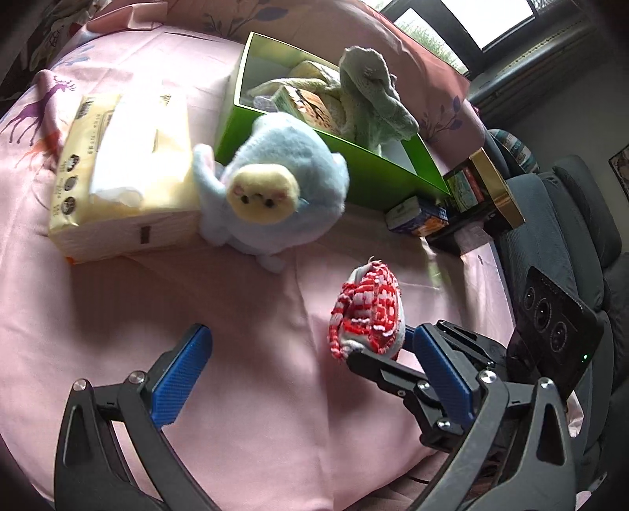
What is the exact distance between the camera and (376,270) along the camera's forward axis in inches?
6.04

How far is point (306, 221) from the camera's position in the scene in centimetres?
11.0

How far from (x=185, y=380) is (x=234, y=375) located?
5.0 centimetres

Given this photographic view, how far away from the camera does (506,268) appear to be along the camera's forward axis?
0.683m

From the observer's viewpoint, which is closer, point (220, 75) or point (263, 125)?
point (263, 125)

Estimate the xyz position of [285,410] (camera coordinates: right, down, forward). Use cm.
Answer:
(-1.9, 9.7, 13.1)

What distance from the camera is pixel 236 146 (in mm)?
158

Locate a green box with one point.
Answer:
(354,173)

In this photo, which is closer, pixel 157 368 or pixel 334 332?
pixel 157 368

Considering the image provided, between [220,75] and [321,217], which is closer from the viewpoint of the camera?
[321,217]

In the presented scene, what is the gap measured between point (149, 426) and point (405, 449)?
8.65 inches

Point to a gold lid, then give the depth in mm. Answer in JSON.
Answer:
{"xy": [499, 186], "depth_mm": 230}

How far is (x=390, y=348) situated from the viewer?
0.456ft

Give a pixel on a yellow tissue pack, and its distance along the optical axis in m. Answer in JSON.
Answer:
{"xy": [118, 173], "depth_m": 0.078}

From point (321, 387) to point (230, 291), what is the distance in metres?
0.090

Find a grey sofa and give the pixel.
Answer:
[570, 236]

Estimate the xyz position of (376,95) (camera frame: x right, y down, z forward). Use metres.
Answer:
(0.061, -0.162, 0.197)

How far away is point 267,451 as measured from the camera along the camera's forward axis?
0.111 m

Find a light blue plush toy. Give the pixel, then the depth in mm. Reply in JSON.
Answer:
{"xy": [275, 193], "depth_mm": 90}

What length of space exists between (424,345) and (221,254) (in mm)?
132

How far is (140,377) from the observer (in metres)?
0.063

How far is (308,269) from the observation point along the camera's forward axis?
0.190 m
